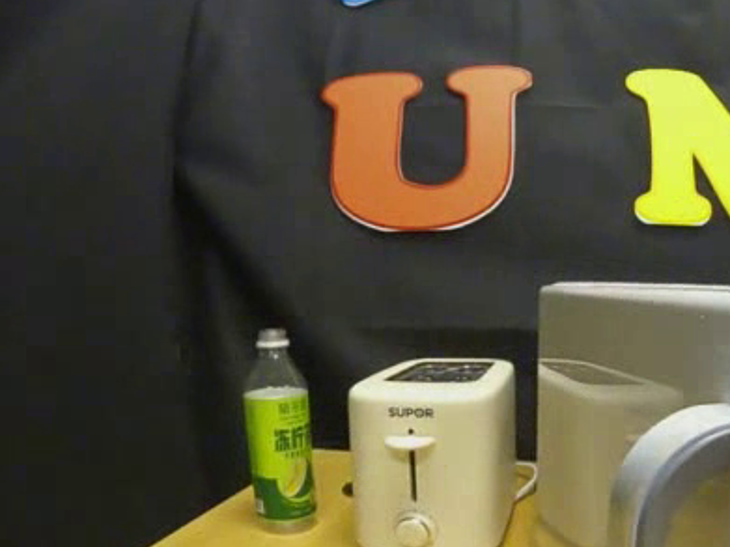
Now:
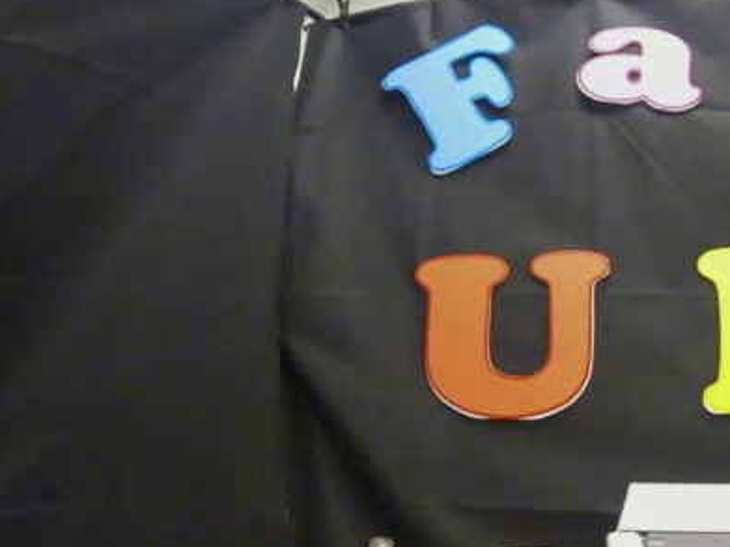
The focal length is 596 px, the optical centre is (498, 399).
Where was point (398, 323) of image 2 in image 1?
[302, 142]
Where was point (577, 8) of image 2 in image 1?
out of view
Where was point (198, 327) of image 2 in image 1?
[89, 158]
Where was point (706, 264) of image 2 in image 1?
[635, 82]
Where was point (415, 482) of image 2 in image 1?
[316, 303]
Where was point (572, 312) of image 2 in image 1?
[491, 122]
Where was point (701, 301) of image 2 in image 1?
[629, 115]
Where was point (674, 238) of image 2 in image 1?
[601, 58]
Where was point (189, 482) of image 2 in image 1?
[73, 325]
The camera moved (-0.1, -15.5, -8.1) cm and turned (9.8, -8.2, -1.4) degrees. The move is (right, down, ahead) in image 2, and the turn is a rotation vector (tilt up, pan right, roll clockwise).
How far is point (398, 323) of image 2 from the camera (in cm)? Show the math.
Match in image 1: (302, 142)
Lens distortion: too large to triangulate
Depth by eye ≈ 101.1 cm
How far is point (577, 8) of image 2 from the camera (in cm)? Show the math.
Match in image 1: out of view, so can't triangulate
Depth by eye ≈ 97.7 cm
